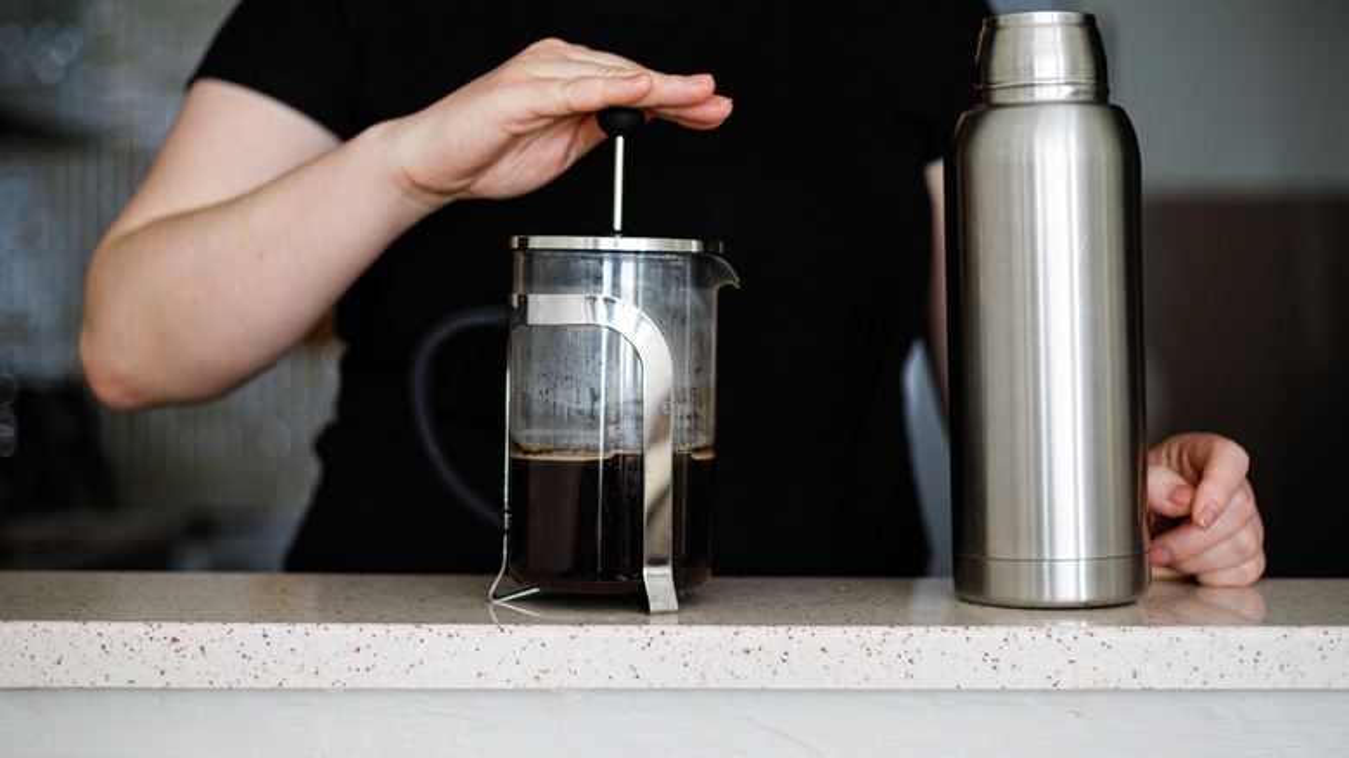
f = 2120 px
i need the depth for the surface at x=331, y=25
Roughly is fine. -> Approx. 146 centimeters.
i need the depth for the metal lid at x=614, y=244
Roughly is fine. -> Approx. 105 centimeters.
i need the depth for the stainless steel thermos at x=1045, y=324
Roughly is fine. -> Approx. 105 centimeters.
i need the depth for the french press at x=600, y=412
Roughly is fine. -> Approx. 107 centimeters.
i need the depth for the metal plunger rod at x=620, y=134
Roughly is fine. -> Approx. 109 centimeters.
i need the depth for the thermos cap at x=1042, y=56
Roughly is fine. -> Approx. 106 centimeters.
